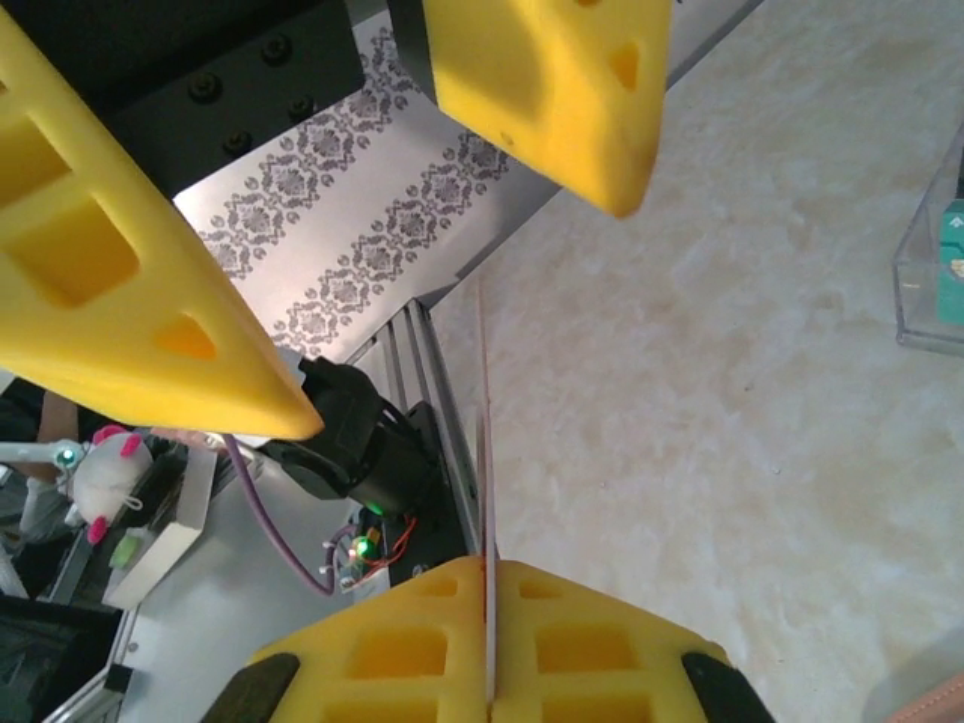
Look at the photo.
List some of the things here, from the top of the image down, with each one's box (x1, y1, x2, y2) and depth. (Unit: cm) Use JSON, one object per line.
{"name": "clear plastic box", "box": [893, 127, 964, 357], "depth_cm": 27.8}
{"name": "teal package", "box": [937, 199, 964, 325], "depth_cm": 27.2}
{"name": "white plush toy", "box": [68, 425, 152, 544], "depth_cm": 75.5}
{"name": "white box", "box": [102, 447, 217, 610], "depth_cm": 75.9}

